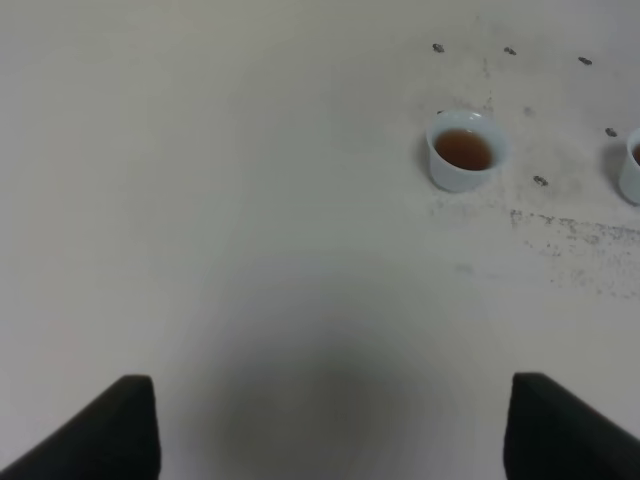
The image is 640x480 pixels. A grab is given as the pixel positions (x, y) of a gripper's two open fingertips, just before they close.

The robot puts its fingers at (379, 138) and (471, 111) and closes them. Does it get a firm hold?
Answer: No

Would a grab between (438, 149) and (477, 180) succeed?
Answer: No

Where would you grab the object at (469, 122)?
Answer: [[406, 145], [510, 185]]

